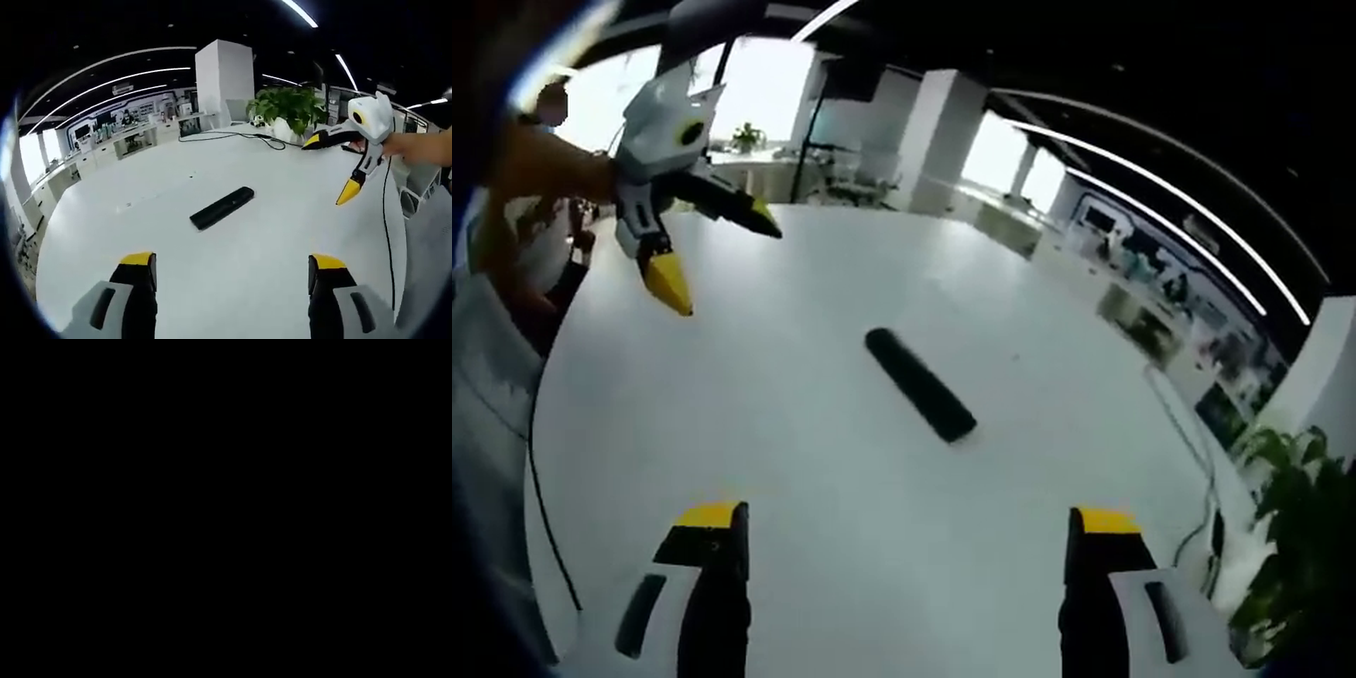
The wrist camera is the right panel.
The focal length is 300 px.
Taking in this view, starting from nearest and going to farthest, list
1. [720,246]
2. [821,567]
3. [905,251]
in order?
[821,567] → [720,246] → [905,251]

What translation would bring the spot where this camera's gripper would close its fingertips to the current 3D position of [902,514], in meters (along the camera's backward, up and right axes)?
(-0.067, -0.054, -0.014)

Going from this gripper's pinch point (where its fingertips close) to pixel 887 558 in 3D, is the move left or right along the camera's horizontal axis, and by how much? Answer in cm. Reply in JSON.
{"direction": "left", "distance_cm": 2.4}

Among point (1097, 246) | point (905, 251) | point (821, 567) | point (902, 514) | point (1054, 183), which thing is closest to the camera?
point (821, 567)

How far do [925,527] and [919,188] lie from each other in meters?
3.83

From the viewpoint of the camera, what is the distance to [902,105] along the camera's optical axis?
2646 millimetres

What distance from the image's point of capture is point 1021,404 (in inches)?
12.96

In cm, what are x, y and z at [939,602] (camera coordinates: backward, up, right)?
(-14.9, -15.8, 2.1)

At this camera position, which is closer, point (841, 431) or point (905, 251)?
point (841, 431)

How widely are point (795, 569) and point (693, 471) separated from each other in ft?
0.33

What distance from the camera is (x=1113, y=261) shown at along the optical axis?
3.44 m

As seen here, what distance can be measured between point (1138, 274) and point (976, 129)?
314.3 cm

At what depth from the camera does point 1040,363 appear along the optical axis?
41.3 centimetres

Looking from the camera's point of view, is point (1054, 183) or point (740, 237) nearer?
point (740, 237)

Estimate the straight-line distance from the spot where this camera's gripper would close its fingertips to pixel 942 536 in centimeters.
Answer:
9.5

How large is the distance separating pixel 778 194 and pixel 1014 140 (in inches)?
158.46

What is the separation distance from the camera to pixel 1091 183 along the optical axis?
12.794 ft

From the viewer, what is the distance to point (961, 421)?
0.874ft

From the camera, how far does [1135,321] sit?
2.76 meters

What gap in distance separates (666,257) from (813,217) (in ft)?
1.81

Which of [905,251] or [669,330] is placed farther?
[905,251]

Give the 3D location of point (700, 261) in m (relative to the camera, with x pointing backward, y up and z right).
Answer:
(-0.363, 0.156, -0.316)

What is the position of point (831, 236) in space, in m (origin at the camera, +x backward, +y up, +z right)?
(-0.554, 0.253, -0.151)

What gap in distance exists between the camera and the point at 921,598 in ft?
0.49

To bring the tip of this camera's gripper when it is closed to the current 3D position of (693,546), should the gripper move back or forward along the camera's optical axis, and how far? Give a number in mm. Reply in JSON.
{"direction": "back", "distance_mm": 67}

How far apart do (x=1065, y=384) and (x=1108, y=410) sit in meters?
0.09

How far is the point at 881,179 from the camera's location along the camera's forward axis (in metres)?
2.65
